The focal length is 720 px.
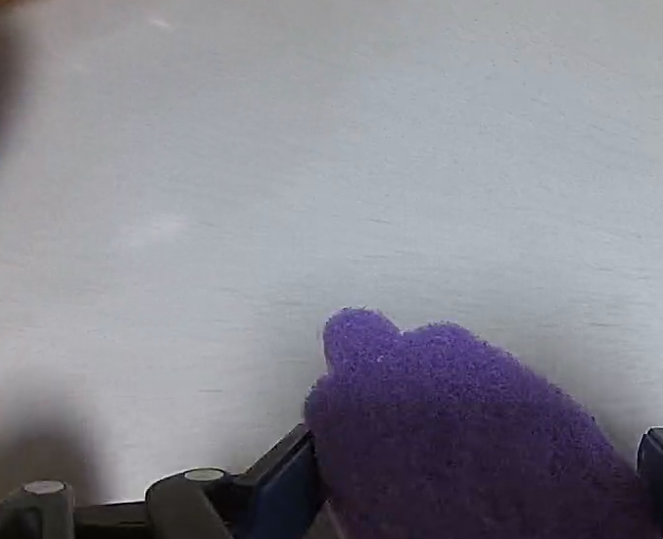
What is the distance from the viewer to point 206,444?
22.4 cm

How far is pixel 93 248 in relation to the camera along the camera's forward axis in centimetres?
29.5

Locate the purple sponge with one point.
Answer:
[474,486]

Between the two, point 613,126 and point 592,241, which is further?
point 613,126

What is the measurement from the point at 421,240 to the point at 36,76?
27.7cm

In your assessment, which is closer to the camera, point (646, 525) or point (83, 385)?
point (646, 525)

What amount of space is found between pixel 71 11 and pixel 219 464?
37.5cm

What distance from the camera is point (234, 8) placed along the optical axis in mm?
425

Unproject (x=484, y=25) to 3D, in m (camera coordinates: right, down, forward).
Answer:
(0.080, -0.132, 0.374)

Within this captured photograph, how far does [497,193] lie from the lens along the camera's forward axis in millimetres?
281

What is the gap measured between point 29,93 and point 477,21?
0.855 feet

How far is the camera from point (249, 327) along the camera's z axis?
0.25 metres

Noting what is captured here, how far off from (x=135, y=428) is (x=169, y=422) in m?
0.01

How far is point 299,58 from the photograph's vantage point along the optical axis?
0.37 meters

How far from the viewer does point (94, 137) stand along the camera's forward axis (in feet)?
1.15

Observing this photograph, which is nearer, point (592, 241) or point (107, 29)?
point (592, 241)

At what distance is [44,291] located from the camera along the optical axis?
28.2cm

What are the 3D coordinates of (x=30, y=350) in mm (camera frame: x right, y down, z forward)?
(-116, 30, 262)
